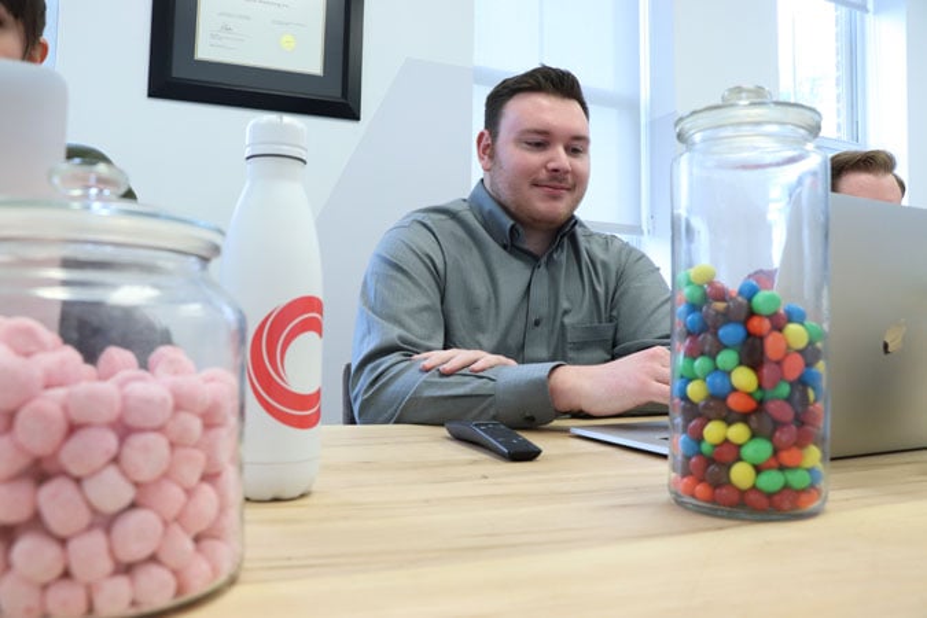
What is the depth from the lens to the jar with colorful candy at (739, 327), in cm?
51.2
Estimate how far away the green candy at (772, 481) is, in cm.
48.0
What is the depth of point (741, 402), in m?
0.483
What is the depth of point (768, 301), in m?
0.494
